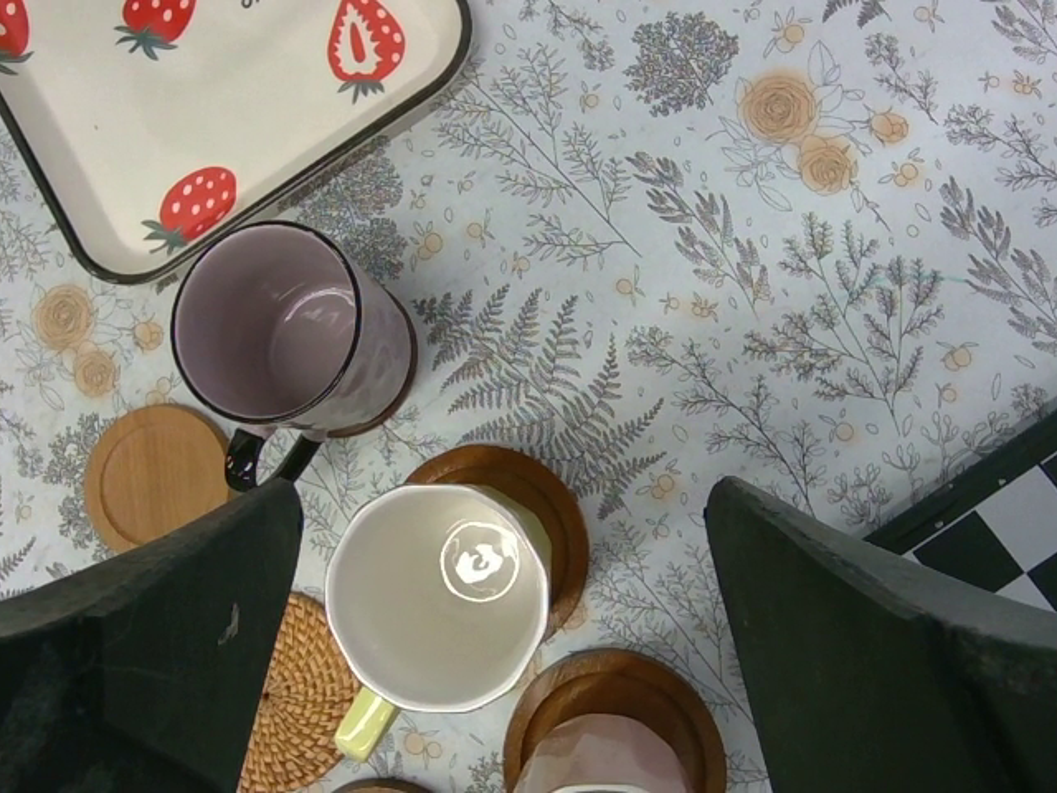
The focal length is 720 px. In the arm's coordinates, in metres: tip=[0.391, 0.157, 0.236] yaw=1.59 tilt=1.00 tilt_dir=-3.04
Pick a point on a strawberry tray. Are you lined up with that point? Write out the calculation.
Strawberry tray: pixel (182, 103)
Where the gripper would land if lowered vertically: (562, 491)
Gap right in the image ≈ -0.225 m
Gap up in the image ≈ 0.231 m
Image right, in the arm's axes = (cos(yaw), sin(yaw)) = (cos(1.59), sin(1.59)) = (-0.019, 1.000)
Image up, in the arm's axes = (-sin(yaw), cos(yaw)) = (-1.000, -0.019)
Move = gap right × image right + gap up × image up = -0.225 × (-0.019, 1.000) + 0.231 × (-1.000, -0.019) = (-0.227, -0.229) m
Goal = tip + move = (0.391, 0.157) + (-0.227, -0.229) = (0.164, -0.072) m
Distance to move = √((-0.227)² + (-0.229)²) = 0.322 m
Lined up (within 0.02 m)? 0.322 ≥ 0.02, so no
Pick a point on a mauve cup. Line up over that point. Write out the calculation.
Mauve cup: pixel (293, 342)
Where the gripper would land if lowered vertically: (562, 491)
Gap right in the image ≈ -0.148 m
Gap up in the image ≈ 0.082 m
Image right, in the arm's axes = (cos(yaw), sin(yaw)) = (cos(1.59), sin(1.59)) = (-0.019, 1.000)
Image up, in the arm's axes = (-sin(yaw), cos(yaw)) = (-1.000, -0.019)
Move = gap right × image right + gap up × image up = -0.148 × (-0.019, 1.000) + 0.082 × (-1.000, -0.019) = (-0.079, -0.150) m
Goal = tip + move = (0.391, 0.157) + (-0.079, -0.150) = (0.312, 0.007) m
Distance to move = √((-0.079)² + (-0.150)²) = 0.170 m
Lined up before the move (within 0.02 m)? 0.170 ≥ 0.02, so no
